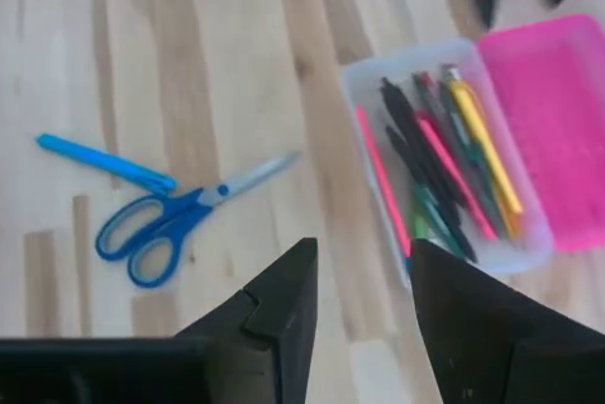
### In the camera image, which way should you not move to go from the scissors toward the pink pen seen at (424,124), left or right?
left

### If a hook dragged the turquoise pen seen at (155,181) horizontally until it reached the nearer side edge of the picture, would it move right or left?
left

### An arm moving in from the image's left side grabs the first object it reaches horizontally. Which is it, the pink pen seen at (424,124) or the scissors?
the scissors

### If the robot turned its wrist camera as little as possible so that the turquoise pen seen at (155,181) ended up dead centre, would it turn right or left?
left

